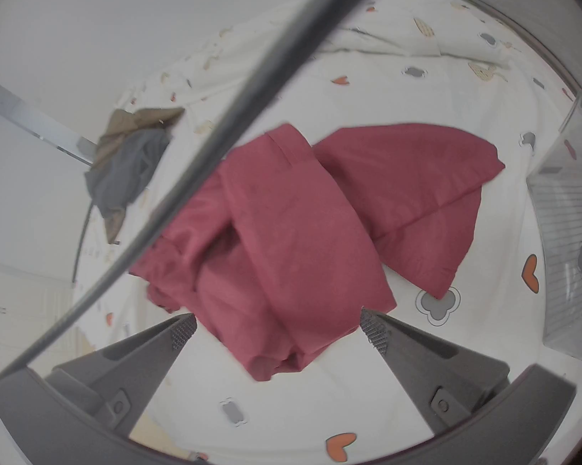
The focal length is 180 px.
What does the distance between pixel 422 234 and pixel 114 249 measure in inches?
28.31

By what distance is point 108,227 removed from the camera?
45.1cm

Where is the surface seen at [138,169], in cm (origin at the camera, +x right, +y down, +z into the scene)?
(-41.0, -16.7, 38.9)

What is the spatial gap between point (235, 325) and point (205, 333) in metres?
0.158

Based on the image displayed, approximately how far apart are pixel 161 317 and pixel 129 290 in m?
0.150

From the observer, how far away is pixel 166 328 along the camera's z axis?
0.065m

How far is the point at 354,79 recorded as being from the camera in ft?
0.867

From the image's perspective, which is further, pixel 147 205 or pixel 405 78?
pixel 147 205

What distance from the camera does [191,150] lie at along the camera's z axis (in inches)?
14.82

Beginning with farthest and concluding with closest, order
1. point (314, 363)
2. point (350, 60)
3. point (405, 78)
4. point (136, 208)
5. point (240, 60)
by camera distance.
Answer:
point (136, 208) > point (240, 60) > point (350, 60) > point (405, 78) > point (314, 363)

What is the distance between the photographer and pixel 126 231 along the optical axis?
410mm

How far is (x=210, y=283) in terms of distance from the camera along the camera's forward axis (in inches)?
5.46

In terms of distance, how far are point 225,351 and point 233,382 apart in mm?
44

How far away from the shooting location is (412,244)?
16.4 cm

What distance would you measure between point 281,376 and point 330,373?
2.22 inches

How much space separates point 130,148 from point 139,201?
15.2 centimetres

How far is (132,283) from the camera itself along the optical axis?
1.083 ft

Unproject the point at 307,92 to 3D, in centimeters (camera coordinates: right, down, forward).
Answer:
(3.5, -26.2, 29.4)

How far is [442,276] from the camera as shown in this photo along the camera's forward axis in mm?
153

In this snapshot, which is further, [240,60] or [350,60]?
[240,60]

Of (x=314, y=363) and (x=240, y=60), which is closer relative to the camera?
(x=314, y=363)

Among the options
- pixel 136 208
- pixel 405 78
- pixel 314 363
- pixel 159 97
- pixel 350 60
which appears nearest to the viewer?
pixel 314 363

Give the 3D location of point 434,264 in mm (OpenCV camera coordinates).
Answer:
(141, 32, 155)
